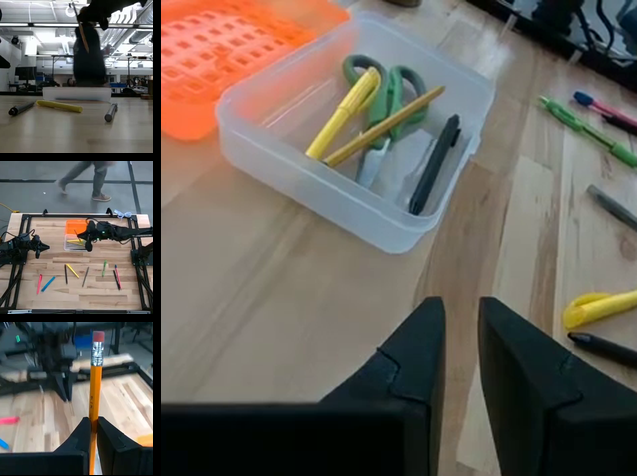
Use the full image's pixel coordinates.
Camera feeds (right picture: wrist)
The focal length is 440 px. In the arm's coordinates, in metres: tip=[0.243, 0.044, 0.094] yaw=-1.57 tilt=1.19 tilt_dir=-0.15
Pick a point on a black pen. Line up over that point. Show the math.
Black pen: at (435, 163)
Spot straight below the gripper: (365, 464)
Error right in the picture ~ 0.025 m
Error up in the picture ~ 0.204 m
Picture right, in the arm's axes = (cos(yaw), sin(yaw)) = (cos(-1.57), sin(-1.57)) = (0.001, -1.000)
Picture up, in the arm's axes = (-sin(yaw), cos(yaw)) = (1.000, 0.001)
Move = error right * picture right + error up * picture up = 0.025 * (0.001, -1.000) + 0.204 * (1.000, 0.001) = (0.204, -0.025) m
Goal = tip + move = (0.243, 0.044) + (0.204, -0.025) = (0.447, 0.019) m
Length of the move = sqrt(0.204**2 + (-0.025)**2) = 0.206 m
Already lined up (within 0.02 m)? 0.206 >= 0.02, so no
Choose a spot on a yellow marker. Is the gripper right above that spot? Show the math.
Yellow marker: at (342, 114)
Spot straight below the gripper: (365, 464)
Error right in the picture ~ -0.047 m
Error up in the picture ~ 0.208 m
Picture right, in the arm's axes = (cos(yaw), sin(yaw)) = (cos(-1.57), sin(-1.57)) = (0.001, -1.000)
Picture up, in the arm's axes = (-sin(yaw), cos(yaw)) = (1.000, 0.001)
Move = error right * picture right + error up * picture up = -0.047 * (0.001, -1.000) + 0.208 * (1.000, 0.001) = (0.208, 0.047) m
Goal = tip + move = (0.243, 0.044) + (0.208, 0.047) = (0.451, 0.091) m
Length of the move = sqrt(0.208**2 + 0.047**2) = 0.213 m
Lined up (within 0.02 m)? 0.213 >= 0.02, so no
